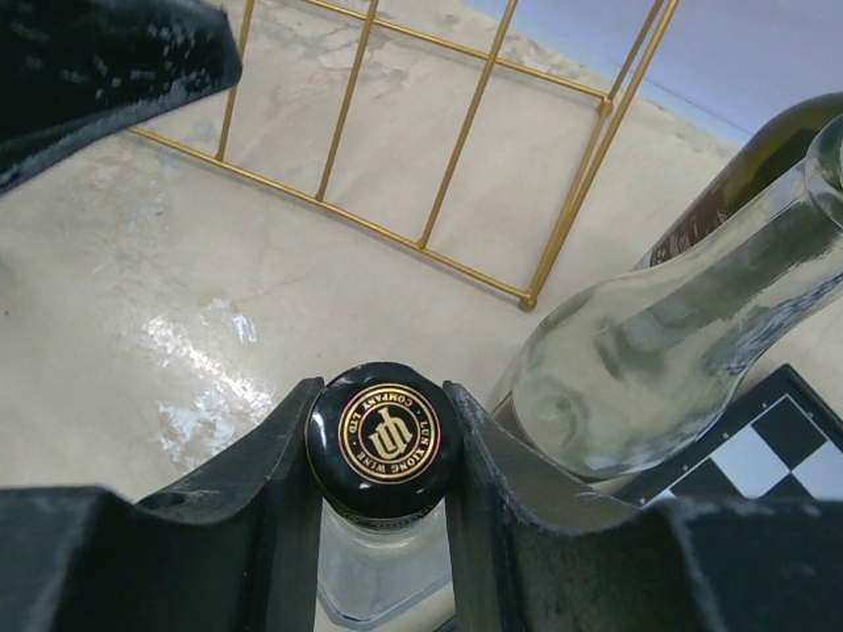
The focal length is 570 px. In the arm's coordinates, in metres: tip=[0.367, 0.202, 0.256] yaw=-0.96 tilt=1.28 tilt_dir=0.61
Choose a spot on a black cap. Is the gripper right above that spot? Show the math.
Black cap: pixel (381, 428)
Where the gripper would land: (382, 424)
Offset right in the image ≈ 0.000 m
Offset up in the image ≈ -0.014 m
Image right, in the arm's axes = (cos(yaw), sin(yaw)) = (cos(-0.96), sin(-0.96)) = (0.574, -0.819)
Image up, in the arm's axes = (-sin(yaw), cos(yaw)) = (0.819, 0.574)
Move = offset right × image right + offset up × image up = 0.000 × (0.574, -0.819) + (-0.014) × (0.819, 0.574) = (-0.011, -0.008) m
Goal = tip + move = (0.367, 0.202) + (-0.011, -0.008) = (0.356, 0.194) m
Length of the move = √((-0.011)² + (-0.008)²) = 0.014 m
Lined up (within 0.02 m)? 0.014 < 0.02, so yes
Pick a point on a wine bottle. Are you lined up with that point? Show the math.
Wine bottle: pixel (772, 152)
Where the gripper would land: (382, 424)
Offset right in the image ≈ 0.164 m
Offset up in the image ≈ 0.127 m
Image right, in the arm's axes = (cos(yaw), sin(yaw)) = (cos(-0.96), sin(-0.96)) = (0.574, -0.819)
Image up, in the arm's axes = (-sin(yaw), cos(yaw)) = (0.819, 0.574)
Move = offset right × image right + offset up × image up = 0.164 × (0.574, -0.819) + 0.127 × (0.819, 0.574) = (0.198, -0.061) m
Goal = tip + move = (0.367, 0.202) + (0.198, -0.061) = (0.565, 0.141) m
Length of the move = √(0.198² + (-0.061)²) = 0.207 m
Lined up (within 0.02 m)? 0.207 ≥ 0.02, so no
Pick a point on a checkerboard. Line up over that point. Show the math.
Checkerboard: pixel (780, 450)
Where the gripper would land: (382, 424)
Offset right in the image ≈ 0.249 m
Offset up in the image ≈ 0.045 m (as if seen from straight overhead; perspective puts the point's pixel below the landing spot)
Image right, in the arm's axes = (cos(yaw), sin(yaw)) = (cos(-0.96), sin(-0.96)) = (0.574, -0.819)
Image up, in the arm's axes = (-sin(yaw), cos(yaw)) = (0.819, 0.574)
Move = offset right × image right + offset up × image up = 0.249 × (0.574, -0.819) + 0.045 × (0.819, 0.574) = (0.180, -0.178) m
Goal = tip + move = (0.367, 0.202) + (0.180, -0.178) = (0.547, 0.024) m
Length of the move = √(0.180² + (-0.178)²) = 0.253 m
Lined up before moving (within 0.02 m)? 0.253 ≥ 0.02, so no
